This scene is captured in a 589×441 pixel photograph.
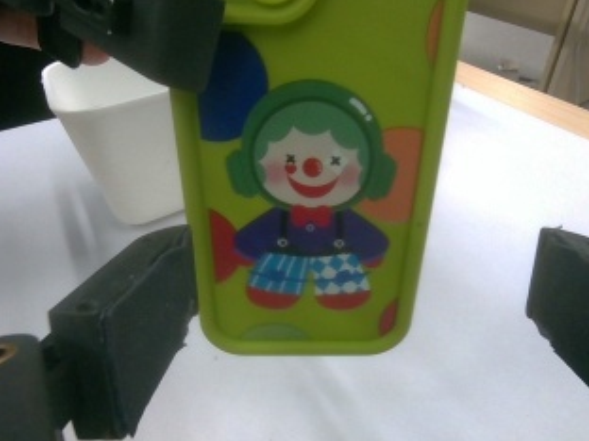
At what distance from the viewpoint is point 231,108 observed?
0.108m

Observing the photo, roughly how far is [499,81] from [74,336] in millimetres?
542

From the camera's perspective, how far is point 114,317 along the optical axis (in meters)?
0.066

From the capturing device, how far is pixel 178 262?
0.087m

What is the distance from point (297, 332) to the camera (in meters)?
0.136

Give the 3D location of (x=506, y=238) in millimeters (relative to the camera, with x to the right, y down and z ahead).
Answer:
(143, 12, 266)

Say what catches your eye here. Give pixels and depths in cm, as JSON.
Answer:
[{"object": "case", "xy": [310, 230], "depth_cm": 12.0}]

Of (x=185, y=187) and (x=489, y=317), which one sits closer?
(x=185, y=187)

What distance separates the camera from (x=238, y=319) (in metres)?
0.135

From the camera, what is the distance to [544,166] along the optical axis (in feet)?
1.053

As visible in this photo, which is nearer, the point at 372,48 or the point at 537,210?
the point at 372,48

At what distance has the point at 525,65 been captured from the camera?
2077 millimetres

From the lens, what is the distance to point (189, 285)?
0.093 m

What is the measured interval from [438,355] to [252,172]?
0.153 metres

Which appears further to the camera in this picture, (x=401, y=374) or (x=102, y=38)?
(x=401, y=374)

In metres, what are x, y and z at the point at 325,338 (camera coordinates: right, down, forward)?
(0.011, 0.039, 0.136)

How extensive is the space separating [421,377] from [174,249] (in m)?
0.162

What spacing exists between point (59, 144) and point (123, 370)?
0.394 m
